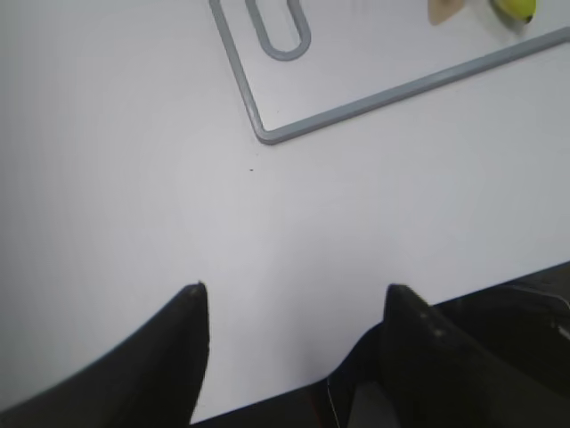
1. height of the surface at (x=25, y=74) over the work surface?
~0.000 metres
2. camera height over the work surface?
~0.323 metres
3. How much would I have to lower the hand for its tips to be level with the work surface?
~0.200 metres
